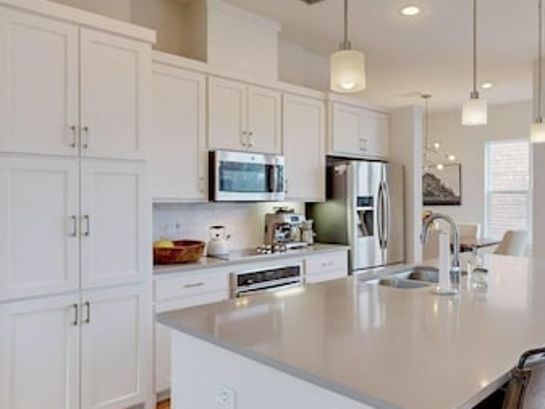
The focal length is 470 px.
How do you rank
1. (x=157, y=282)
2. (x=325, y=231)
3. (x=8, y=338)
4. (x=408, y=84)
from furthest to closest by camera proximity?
(x=408, y=84), (x=325, y=231), (x=157, y=282), (x=8, y=338)

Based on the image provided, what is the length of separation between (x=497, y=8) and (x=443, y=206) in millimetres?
5069

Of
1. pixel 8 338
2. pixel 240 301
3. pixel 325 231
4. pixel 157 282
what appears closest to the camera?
pixel 240 301

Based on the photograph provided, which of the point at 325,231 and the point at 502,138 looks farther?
the point at 502,138

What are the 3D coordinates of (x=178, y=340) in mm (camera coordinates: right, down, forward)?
(-347, 521, 1858)

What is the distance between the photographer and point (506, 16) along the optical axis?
378 centimetres

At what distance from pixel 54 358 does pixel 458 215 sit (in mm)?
7025

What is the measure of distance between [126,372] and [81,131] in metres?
1.44

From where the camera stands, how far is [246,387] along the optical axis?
1.56 meters

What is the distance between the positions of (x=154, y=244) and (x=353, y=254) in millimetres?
1814

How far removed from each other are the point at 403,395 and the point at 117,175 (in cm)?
228

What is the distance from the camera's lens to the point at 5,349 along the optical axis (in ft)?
8.28

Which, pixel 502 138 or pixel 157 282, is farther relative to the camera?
pixel 502 138

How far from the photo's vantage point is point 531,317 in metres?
1.72

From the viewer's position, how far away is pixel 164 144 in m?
3.40

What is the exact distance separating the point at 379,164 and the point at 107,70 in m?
2.68

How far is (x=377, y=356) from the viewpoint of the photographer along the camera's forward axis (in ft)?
4.43

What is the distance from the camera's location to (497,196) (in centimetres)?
759

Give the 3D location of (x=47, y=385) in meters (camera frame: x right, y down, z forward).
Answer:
(-1.16, 0.96, 2.65)

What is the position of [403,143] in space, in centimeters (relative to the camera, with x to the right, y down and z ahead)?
(146, -68, 499)

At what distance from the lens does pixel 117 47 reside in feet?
9.56

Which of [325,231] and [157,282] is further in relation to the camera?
[325,231]

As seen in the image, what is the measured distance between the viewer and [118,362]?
2905mm
